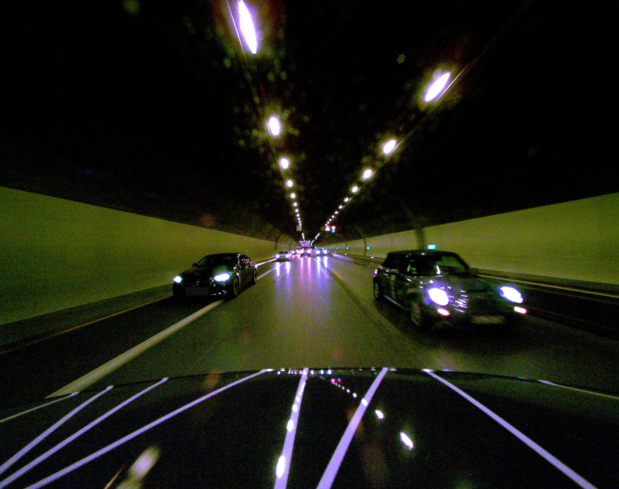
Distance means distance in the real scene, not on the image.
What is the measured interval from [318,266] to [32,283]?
54.4 feet

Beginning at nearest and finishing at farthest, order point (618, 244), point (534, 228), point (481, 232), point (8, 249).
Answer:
1. point (8, 249)
2. point (618, 244)
3. point (534, 228)
4. point (481, 232)

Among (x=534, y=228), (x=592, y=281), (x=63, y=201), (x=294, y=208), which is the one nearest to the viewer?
(x=63, y=201)

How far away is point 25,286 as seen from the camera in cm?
545

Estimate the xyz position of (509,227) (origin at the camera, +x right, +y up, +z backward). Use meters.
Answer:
(9.86, 0.81, -11.75)

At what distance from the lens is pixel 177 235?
39.3ft

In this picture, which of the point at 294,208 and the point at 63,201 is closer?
the point at 63,201

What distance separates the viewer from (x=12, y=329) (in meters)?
4.96

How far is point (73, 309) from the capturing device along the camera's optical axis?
631cm

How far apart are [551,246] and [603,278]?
2110 millimetres

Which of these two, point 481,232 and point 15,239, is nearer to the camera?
point 15,239

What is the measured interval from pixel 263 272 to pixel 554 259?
15234mm

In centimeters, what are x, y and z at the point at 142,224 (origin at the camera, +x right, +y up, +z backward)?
(-675, 79, -944)

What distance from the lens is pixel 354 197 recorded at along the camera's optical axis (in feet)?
88.3

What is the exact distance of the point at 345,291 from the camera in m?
8.76

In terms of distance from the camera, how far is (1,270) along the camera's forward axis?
5.08 metres

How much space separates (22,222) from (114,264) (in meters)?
2.84

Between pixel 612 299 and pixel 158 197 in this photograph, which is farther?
pixel 158 197

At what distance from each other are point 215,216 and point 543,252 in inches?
684

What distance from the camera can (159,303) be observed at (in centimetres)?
779

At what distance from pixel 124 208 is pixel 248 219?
14323mm

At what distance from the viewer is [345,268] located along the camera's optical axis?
731 inches

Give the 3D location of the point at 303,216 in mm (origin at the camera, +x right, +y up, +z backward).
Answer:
(-1253, 5428, -46233)
